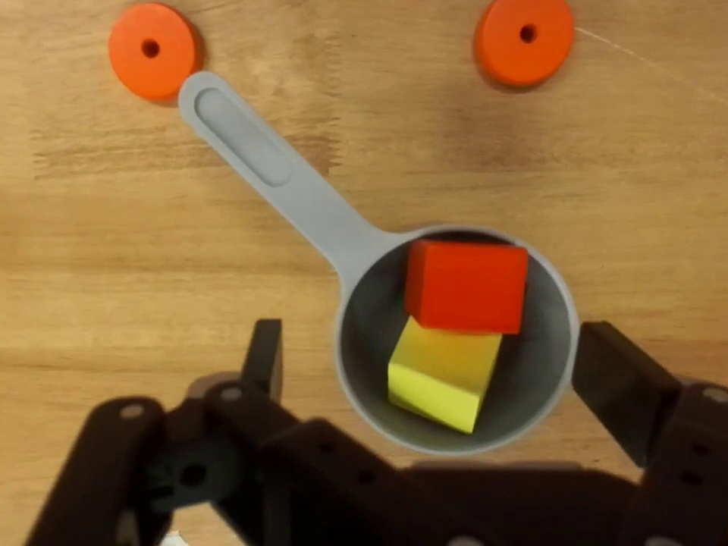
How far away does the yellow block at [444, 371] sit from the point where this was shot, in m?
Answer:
0.196 m
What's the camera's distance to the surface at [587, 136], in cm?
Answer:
24.2 cm
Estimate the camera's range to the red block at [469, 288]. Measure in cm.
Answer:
19.1 cm
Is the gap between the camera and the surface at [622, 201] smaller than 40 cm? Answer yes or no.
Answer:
yes
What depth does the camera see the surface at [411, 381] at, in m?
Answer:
0.200 m
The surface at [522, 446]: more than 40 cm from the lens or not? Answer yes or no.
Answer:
no
